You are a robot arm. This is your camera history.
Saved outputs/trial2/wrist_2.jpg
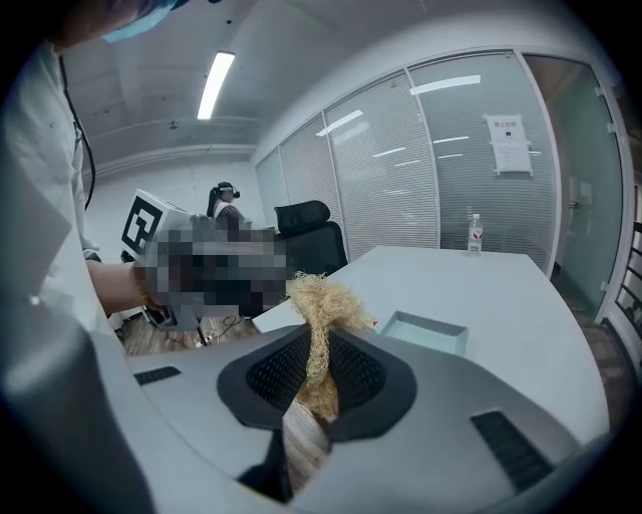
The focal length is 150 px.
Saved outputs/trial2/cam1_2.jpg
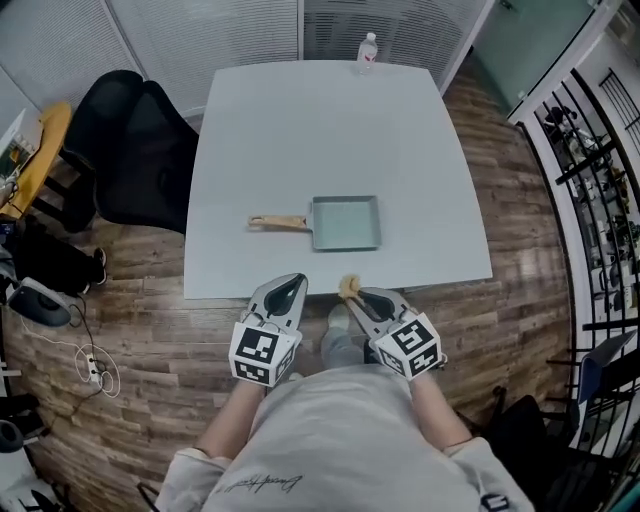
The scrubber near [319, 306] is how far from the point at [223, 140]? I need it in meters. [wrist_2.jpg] 3.54
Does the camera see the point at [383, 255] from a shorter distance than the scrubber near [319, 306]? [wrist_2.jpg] no
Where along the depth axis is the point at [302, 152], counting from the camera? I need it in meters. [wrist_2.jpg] 1.81
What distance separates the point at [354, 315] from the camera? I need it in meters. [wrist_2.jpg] 0.11
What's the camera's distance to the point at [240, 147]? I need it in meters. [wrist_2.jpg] 2.34
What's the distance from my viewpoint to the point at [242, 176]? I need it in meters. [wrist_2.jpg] 2.74
